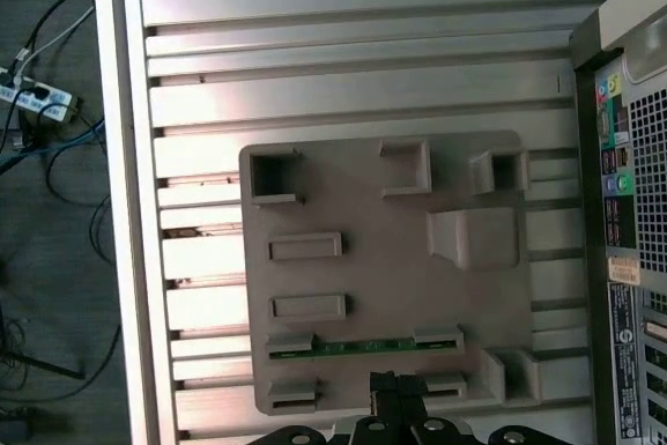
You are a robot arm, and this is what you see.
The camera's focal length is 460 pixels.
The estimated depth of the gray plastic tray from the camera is 351 mm.
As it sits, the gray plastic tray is 144 mm tall.
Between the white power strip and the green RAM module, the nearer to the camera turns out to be the green RAM module.
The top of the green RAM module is 28 mm above the work surface.
